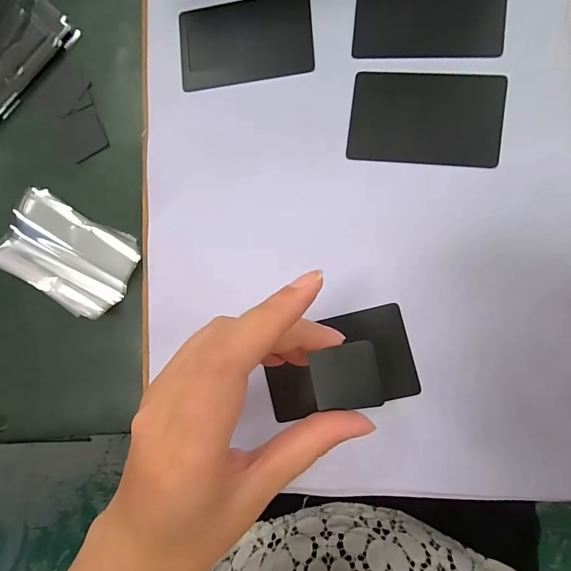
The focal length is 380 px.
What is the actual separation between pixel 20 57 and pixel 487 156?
1.087 ft

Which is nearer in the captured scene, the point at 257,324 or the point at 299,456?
the point at 257,324

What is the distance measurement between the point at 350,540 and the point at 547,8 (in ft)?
1.254

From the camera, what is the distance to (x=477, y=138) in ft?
0.754

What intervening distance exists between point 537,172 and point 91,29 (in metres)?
0.311

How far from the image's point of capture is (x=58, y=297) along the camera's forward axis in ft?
0.813

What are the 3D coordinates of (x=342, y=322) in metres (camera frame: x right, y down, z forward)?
(0.031, 0.021, 0.216)

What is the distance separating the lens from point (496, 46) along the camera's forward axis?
0.232 m

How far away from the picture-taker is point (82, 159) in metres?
0.270

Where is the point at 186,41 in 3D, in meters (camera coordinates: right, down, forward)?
(-0.066, -0.159, 0.252)

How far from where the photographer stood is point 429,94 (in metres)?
0.237

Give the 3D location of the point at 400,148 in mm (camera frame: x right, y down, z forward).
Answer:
(68, -81, 234)

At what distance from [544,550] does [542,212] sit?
38.29 inches

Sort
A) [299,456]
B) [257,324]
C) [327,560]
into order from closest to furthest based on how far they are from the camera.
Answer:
1. [257,324]
2. [299,456]
3. [327,560]

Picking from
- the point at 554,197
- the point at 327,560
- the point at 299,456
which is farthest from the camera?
the point at 327,560

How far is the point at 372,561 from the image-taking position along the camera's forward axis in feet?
0.959

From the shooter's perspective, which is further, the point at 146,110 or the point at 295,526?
the point at 295,526

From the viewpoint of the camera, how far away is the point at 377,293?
242 millimetres

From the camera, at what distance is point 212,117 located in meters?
0.245

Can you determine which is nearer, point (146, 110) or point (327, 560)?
point (146, 110)

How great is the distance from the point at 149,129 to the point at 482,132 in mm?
203

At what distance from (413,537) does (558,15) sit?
1.226ft

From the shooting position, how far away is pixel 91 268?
0.266m
